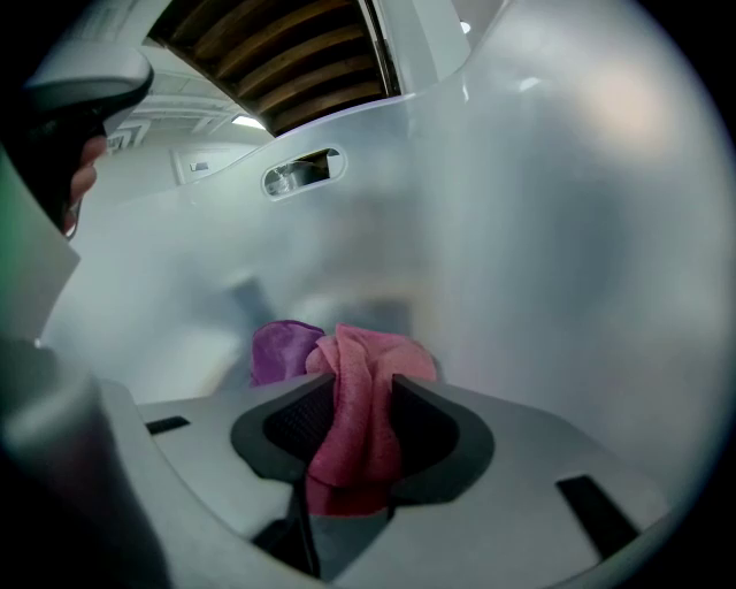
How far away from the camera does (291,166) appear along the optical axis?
3.575ft

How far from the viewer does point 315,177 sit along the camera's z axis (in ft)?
4.21

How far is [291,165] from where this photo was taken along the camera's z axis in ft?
3.57
